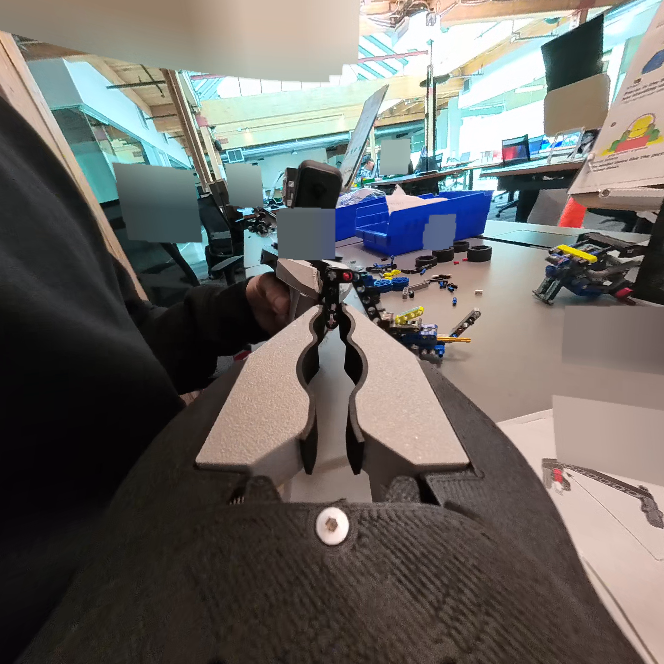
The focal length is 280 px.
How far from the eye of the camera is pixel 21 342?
0.524 ft

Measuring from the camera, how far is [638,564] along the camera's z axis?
12.3 cm

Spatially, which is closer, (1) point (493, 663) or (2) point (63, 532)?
(1) point (493, 663)

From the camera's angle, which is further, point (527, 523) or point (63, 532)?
point (63, 532)

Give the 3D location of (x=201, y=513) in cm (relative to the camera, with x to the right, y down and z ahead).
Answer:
(-2.6, 3.6, 5.5)

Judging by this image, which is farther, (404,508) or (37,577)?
(37,577)

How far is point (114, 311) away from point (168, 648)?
0.879 ft

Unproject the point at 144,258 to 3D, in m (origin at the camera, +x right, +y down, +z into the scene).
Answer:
(-0.899, -0.354, 1.337)

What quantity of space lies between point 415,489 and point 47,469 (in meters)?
0.22

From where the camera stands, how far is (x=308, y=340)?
105mm

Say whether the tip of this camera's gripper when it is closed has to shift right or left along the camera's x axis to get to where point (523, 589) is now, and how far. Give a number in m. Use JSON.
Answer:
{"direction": "right", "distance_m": 0.029}

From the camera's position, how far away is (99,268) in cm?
25.1

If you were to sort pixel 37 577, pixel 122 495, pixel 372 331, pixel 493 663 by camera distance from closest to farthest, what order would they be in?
pixel 493 663, pixel 122 495, pixel 372 331, pixel 37 577

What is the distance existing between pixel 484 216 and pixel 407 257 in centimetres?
24.0

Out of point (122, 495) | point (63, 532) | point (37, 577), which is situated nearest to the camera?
point (122, 495)

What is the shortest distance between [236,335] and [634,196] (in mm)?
542

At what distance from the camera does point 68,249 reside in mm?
215

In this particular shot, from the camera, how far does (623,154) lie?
401mm

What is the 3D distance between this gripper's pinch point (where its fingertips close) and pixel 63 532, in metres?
0.20

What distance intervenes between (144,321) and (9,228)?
0.16 m

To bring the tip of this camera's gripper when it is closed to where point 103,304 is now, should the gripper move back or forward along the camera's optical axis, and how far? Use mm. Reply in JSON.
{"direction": "forward", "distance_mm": 77}

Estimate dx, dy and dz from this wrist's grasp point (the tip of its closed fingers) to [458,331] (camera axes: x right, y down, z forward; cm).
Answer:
(13.4, 1.4, 14.3)

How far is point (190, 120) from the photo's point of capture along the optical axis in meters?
4.23

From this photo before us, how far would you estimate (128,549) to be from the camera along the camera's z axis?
0.05 meters

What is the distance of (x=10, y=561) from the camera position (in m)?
0.14

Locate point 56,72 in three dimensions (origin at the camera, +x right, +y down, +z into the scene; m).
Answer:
(-3.564, -3.367, 3.609)

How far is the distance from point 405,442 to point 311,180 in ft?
0.88
